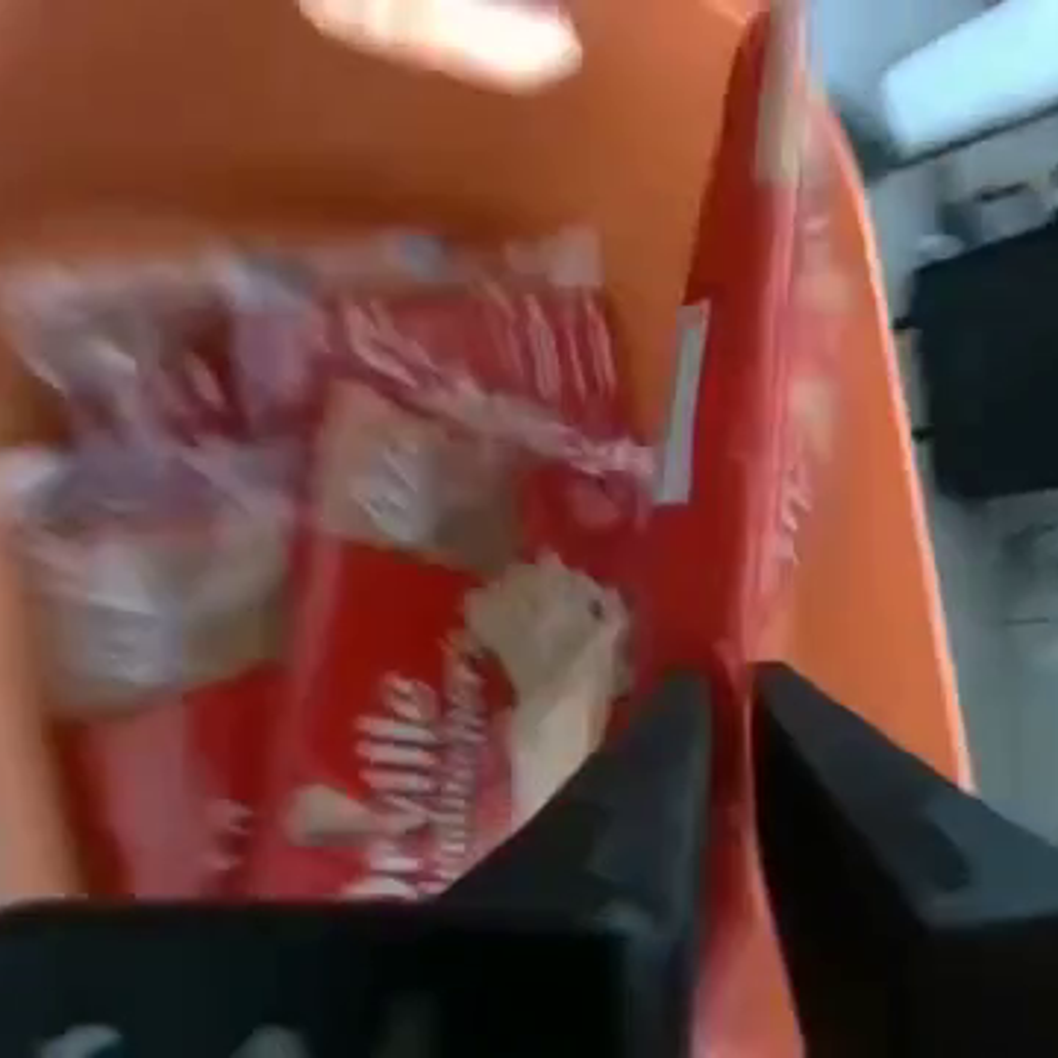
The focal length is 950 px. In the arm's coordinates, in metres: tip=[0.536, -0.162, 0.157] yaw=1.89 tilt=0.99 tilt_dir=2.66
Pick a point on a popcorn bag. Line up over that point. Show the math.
Popcorn bag: pixel (747, 412)
Where the gripper would land: (164, 738)
Gap right in the picture ≈ -0.008 m (as if seen from straight overhead; perspective puts the point's pixel right of the landing spot)
Gap up in the picture ≈ 0.031 m
Picture right, in the arm's axes = (cos(yaw), sin(yaw)) = (cos(1.89), sin(1.89)) = (-0.314, 0.949)
Picture up, in the arm's axes = (-sin(yaw), cos(yaw)) = (-0.949, -0.314)
Move = gap right × picture right + gap up × picture up = -0.008 × (-0.314, 0.949) + 0.031 × (-0.949, -0.314) = (-0.027, -0.017) m
New position = tip + move = (0.536, -0.162) + (-0.027, -0.017) = (0.509, -0.179) m
Distance to move = √((-0.027)² + (-0.017)²) = 0.032 m
Lined up before moving (within 0.02 m)? 0.032 ≥ 0.02, so no
